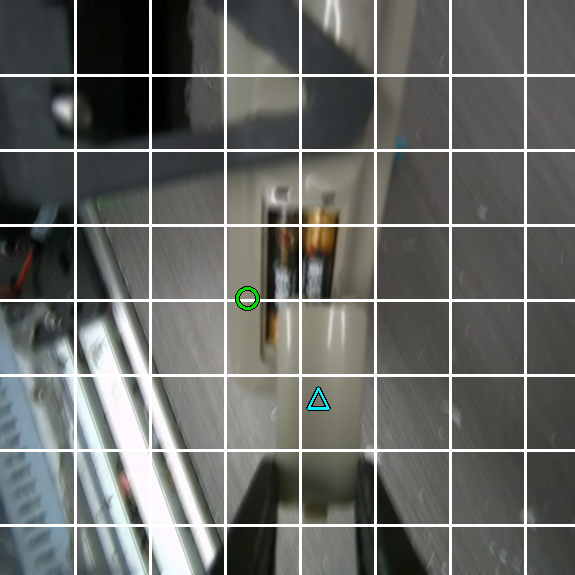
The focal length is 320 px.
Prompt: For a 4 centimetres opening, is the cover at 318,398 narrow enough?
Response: Yes

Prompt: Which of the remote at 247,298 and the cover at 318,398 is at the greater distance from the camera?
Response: remote

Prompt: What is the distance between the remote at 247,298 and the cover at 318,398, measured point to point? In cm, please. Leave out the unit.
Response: 3.9

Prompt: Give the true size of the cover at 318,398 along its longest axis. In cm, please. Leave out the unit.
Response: 5.2

